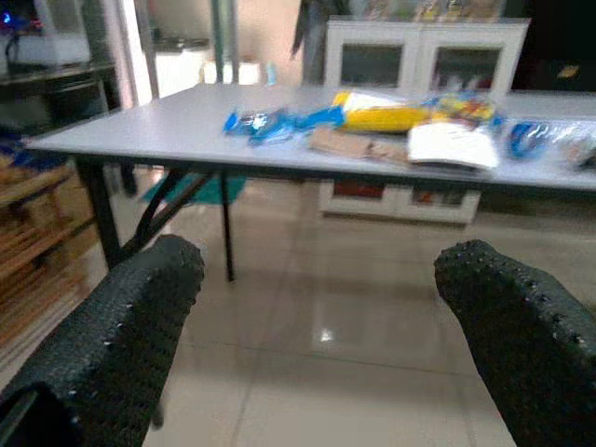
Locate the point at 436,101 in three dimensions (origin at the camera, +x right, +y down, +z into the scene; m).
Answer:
(0.222, -0.190, 0.601)

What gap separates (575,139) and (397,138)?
0.722ft

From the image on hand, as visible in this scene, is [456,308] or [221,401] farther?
[221,401]

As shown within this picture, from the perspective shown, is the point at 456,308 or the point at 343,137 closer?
the point at 456,308

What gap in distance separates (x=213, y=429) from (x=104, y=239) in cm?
51.2

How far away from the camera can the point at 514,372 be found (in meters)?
0.073

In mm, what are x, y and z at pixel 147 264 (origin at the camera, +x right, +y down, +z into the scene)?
(-31, 10, 78)

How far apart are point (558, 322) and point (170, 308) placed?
0.075m

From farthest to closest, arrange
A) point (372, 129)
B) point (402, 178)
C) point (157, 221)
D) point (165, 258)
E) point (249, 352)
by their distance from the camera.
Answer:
point (249, 352)
point (157, 221)
point (372, 129)
point (402, 178)
point (165, 258)

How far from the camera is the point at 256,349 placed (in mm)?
1038

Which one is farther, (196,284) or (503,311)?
(196,284)

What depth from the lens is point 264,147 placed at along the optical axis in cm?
50.9

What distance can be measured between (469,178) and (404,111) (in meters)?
0.156

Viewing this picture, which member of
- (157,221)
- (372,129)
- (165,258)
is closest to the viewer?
(165,258)

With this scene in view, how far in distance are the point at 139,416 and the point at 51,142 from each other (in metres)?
0.573

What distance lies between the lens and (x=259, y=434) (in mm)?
842

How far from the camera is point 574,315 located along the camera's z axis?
2.56 inches

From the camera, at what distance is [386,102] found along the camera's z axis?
617 mm

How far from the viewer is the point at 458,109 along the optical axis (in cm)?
57.5

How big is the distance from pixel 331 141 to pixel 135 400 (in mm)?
464

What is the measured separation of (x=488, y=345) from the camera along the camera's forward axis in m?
0.082

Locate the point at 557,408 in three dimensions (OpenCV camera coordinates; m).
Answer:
(0.043, 0.032, 0.063)

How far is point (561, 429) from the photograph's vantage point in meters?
0.063
